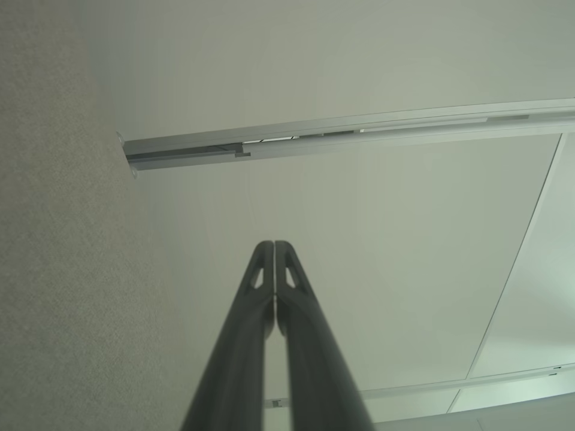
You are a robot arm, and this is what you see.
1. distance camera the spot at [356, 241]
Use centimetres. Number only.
80.8
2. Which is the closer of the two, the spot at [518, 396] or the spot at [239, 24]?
spot at [239, 24]
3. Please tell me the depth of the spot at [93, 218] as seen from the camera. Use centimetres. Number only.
26.0
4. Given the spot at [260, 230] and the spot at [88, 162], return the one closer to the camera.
spot at [88, 162]
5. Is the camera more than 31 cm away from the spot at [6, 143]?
No.
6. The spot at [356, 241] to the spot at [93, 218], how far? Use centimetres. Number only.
66.2
